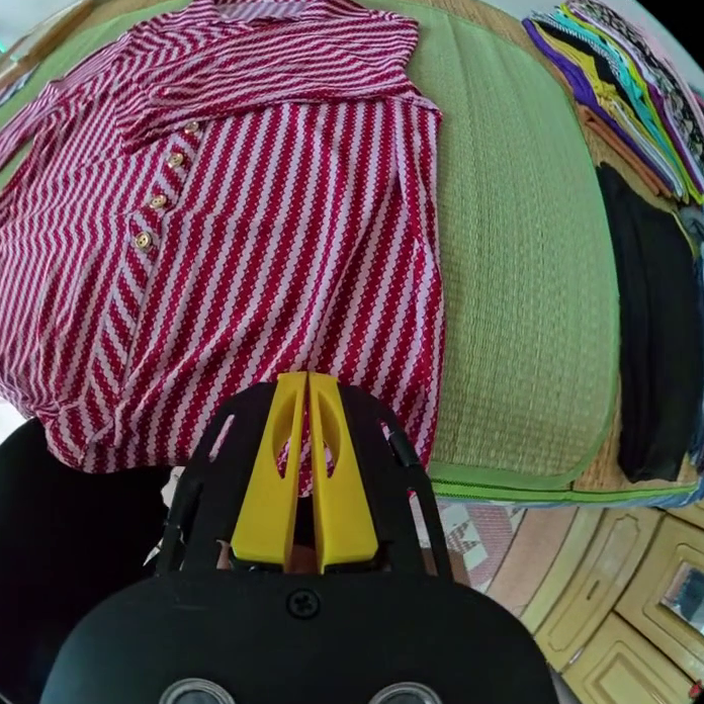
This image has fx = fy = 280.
> At what distance from the camera does the spot at pixel <184, 601> appear? Give it in inches. Return JSON.
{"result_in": 1.3}
> What depth does the camera see the spot at pixel <172, 169> at? Give it in inches. Return JSON.
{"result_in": 8.5}
> Can you estimate how far the spot at pixel <184, 601> is from the spot at pixel <528, 238>? Give it in inches. Return JSON.
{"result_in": 14.6}
> Which is more close to camera, the spot at pixel <235, 354> or the spot at pixel <538, 292>? Return JSON.
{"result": "spot at pixel <235, 354>"}
> Which one is closer to the lens, the spot at pixel <273, 247> or the spot at pixel <528, 238>, in this image? Return JSON.
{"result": "spot at pixel <273, 247>"}
